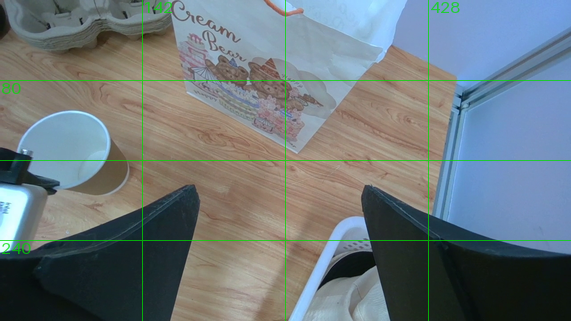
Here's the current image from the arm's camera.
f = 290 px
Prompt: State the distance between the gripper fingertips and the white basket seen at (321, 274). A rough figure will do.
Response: Distance is 227 millimetres.

